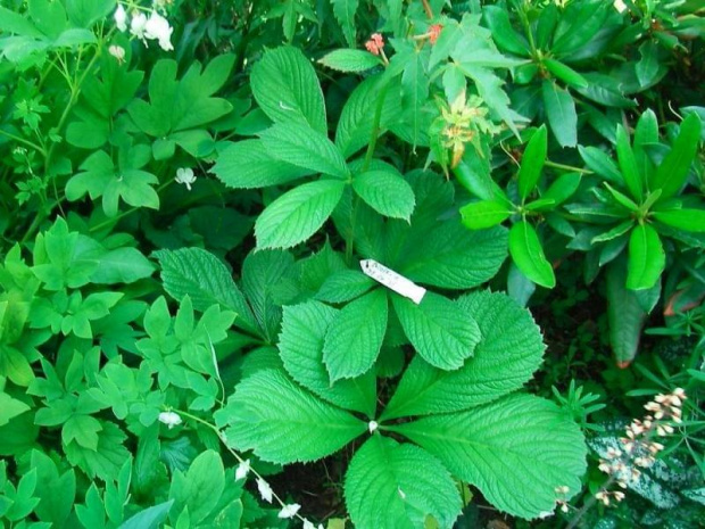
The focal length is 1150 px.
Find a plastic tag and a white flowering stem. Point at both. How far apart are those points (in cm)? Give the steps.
Plastic tag: at (392, 280), depth: about 159.0 cm
White flowering stem: at (237, 457), depth: about 146.8 cm
Difference in the image plane: about 30.3 cm
Depth difference = 159.0 - 146.8 = 12.2 cm
Straight-line distance = sqrt(difference in the image plane^2 + depth difference^2) = sqrt(30.3^2 + 12.2^2) = 32.7 cm
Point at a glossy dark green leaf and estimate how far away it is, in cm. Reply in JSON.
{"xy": [678, 158], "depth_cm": 149.5}
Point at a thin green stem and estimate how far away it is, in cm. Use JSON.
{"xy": [566, 167], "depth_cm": 159.5}
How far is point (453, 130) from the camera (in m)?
1.321
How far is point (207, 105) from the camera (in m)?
1.642
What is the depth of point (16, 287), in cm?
153.2
